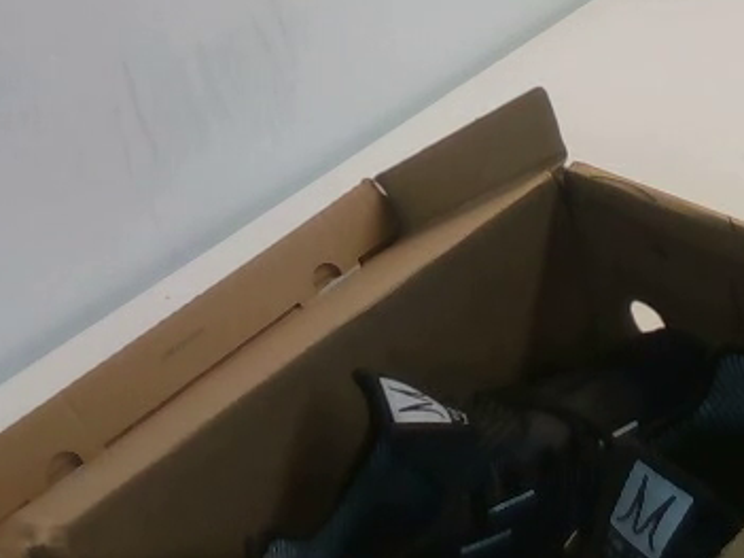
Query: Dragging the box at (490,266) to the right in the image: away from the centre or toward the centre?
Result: away from the centre
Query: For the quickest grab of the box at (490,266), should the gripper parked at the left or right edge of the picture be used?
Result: right
